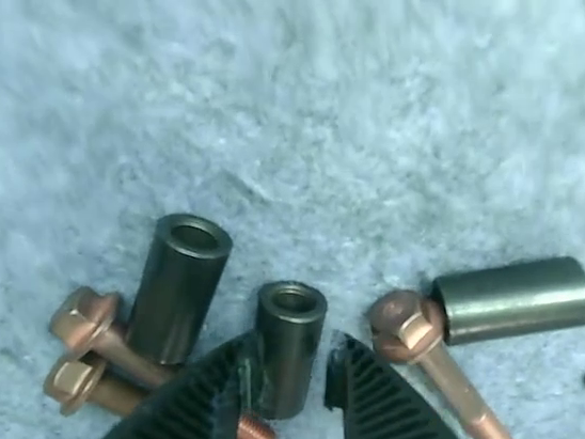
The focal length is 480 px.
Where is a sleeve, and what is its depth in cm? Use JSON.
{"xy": [293, 314], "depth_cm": 11.4}
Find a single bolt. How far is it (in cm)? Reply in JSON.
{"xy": [447, 378], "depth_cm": 13.2}
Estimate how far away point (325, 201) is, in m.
0.116
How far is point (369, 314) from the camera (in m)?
0.132
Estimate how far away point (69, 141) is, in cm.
10.9
